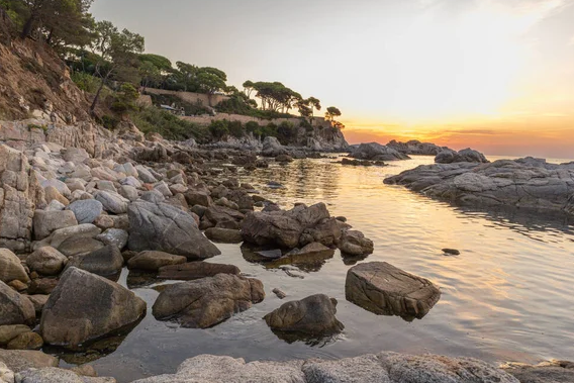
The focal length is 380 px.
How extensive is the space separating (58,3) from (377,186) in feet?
122

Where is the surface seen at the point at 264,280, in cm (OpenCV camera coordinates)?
(-66, 260, 1100)

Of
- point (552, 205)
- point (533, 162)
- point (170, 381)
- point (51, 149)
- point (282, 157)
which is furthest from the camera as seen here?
point (282, 157)

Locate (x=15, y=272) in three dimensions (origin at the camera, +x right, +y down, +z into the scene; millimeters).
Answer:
(-6496, 1938, 9074)

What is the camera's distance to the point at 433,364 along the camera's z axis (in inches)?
169

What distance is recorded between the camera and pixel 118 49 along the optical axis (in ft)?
170

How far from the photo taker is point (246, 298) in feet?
30.0

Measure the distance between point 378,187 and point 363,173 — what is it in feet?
51.9

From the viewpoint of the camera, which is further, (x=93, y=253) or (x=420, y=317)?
(x=93, y=253)

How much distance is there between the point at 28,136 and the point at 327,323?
84.0 feet

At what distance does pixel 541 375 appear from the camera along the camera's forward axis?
5.29 meters

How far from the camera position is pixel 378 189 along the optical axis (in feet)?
117

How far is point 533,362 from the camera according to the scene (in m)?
7.43

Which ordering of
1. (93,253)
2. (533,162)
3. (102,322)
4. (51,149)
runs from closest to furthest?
(102,322) → (93,253) → (51,149) → (533,162)

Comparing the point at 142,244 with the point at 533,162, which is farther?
the point at 533,162

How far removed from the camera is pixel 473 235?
18748mm

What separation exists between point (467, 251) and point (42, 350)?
14843 millimetres

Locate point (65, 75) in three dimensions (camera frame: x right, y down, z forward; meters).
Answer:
(-23.88, -12.50, 40.97)

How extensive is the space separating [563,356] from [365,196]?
22.8m

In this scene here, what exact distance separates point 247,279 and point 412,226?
12.6m

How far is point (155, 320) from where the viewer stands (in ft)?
26.4

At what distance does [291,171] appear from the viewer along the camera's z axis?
160 feet

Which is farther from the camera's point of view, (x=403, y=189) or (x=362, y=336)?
(x=403, y=189)
